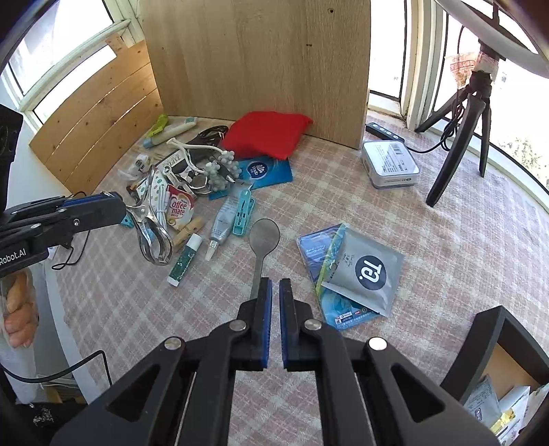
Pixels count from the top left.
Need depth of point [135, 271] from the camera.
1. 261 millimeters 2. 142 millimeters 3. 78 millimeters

1.

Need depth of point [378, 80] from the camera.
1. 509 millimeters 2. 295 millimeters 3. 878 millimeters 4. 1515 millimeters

2.

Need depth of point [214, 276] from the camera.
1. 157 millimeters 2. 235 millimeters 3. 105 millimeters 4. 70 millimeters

2.

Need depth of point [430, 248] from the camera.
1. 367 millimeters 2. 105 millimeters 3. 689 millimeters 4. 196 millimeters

4.

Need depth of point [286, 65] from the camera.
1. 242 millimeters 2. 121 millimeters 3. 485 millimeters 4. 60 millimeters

1.

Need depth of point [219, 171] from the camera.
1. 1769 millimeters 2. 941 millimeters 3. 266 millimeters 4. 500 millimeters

3.

